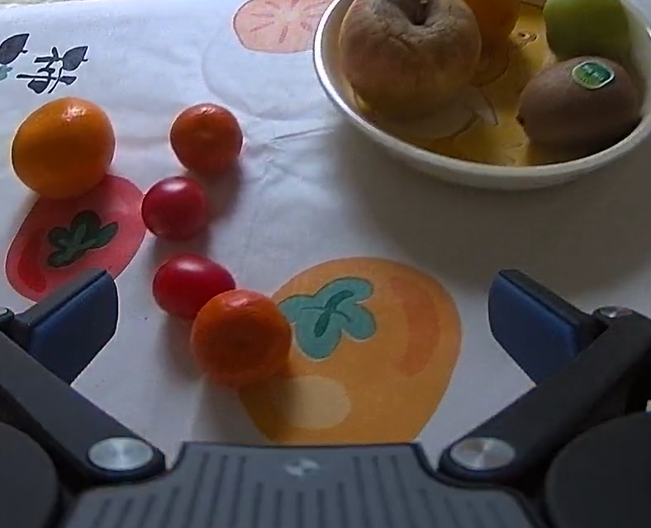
Out of the surface at (153, 6) and the bowl at (490, 168), closest to the camera is the bowl at (490, 168).
The distance from the camera to the surface at (309, 134) is 0.33 m.
Along the camera's viewing axis, the bench at (539, 251) is 0.27 m out.
